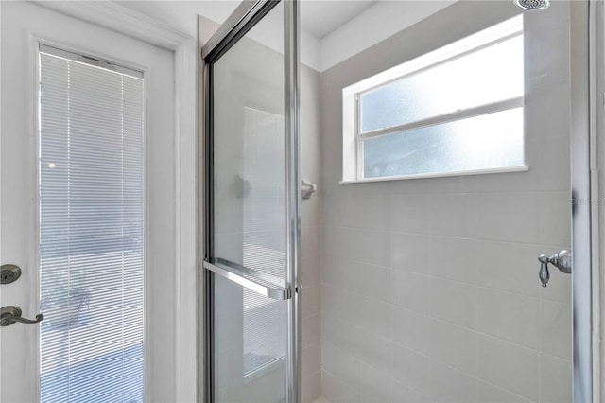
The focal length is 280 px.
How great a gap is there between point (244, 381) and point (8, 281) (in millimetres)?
813

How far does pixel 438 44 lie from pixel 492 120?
0.43m

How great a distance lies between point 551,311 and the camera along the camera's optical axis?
0.98 metres

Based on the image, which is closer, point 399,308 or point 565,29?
point 565,29

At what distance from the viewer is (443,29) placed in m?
1.27

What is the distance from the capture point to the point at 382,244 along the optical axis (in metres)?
1.52

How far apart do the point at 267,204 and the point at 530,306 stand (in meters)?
1.02

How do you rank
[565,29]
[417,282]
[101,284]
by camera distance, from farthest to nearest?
[417,282] → [101,284] → [565,29]

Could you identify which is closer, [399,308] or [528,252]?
[528,252]

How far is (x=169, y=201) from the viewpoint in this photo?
1.17 m

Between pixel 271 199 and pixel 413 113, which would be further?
pixel 413 113

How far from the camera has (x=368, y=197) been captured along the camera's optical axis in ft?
5.21

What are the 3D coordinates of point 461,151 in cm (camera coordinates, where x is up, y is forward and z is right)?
(22, 129, 72)

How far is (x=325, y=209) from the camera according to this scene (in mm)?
1826

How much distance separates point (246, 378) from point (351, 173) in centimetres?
120

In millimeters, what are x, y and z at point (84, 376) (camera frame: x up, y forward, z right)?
(-615, 1004, -768)

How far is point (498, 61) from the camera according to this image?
1.18 m

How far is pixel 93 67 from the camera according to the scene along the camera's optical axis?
1014 millimetres

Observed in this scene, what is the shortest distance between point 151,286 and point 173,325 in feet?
0.65

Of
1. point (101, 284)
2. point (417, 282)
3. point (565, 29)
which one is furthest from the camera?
point (417, 282)

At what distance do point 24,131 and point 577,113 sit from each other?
137 centimetres

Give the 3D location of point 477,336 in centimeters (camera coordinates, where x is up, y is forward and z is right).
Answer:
(-55, 117, 72)

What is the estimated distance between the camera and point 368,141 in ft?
5.67
